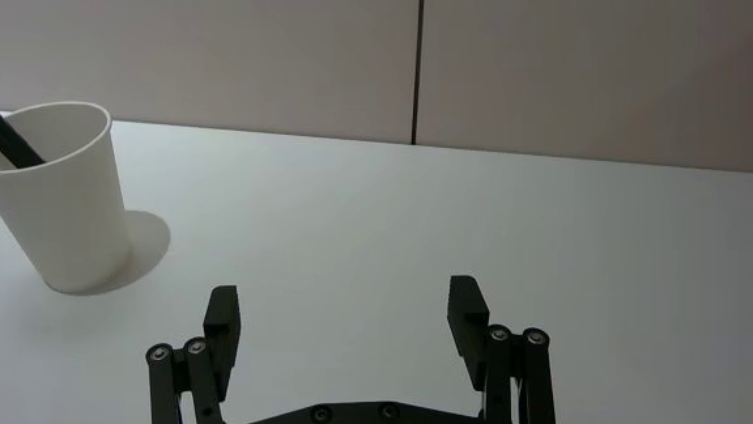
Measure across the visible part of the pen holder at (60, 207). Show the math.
True size: about 12.9 cm
Opposite edges: (15, 113), (124, 264)
Apparent size = sqrt((124 - 15)^2 + (264 - 113)^2) = 186 px
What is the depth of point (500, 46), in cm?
44.4
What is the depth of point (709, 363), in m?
0.310
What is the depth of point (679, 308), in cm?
34.3
